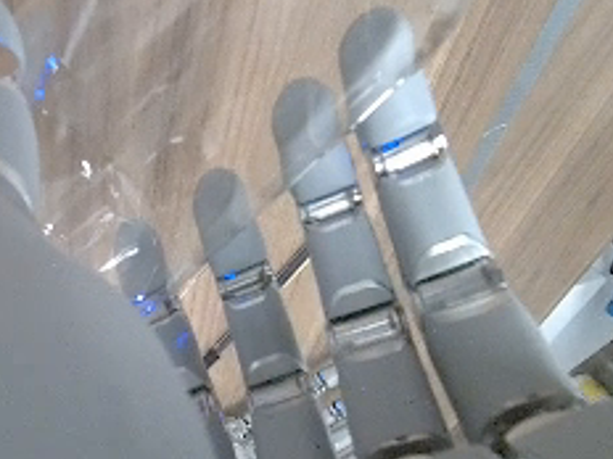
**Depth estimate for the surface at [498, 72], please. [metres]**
0.40

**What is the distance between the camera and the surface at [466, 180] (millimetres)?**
449

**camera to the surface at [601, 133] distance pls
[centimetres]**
51

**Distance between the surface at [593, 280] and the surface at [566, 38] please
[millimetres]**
425

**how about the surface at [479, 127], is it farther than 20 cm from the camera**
Yep

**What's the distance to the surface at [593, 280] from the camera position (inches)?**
30

